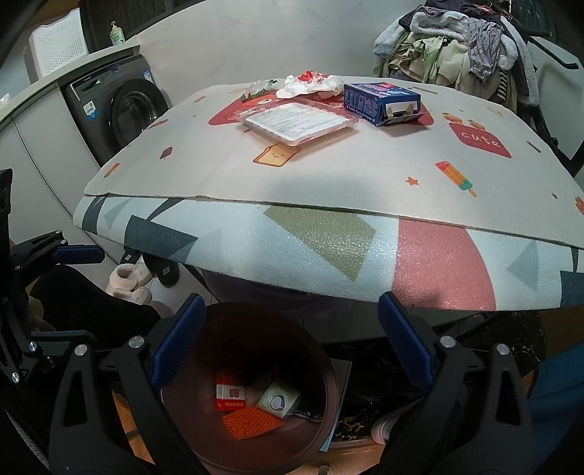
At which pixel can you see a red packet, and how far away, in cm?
(230, 396), 33.9 centimetres
